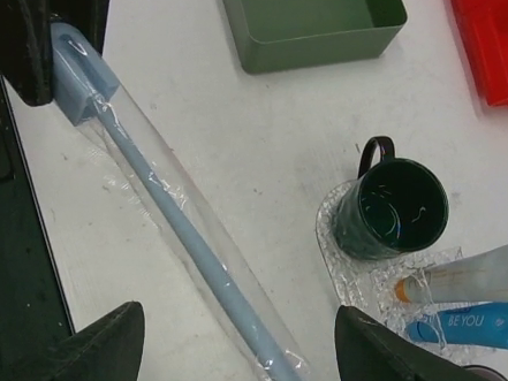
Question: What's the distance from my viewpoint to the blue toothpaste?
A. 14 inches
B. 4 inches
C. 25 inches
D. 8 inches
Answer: A

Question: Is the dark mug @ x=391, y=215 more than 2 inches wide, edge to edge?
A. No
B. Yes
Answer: B

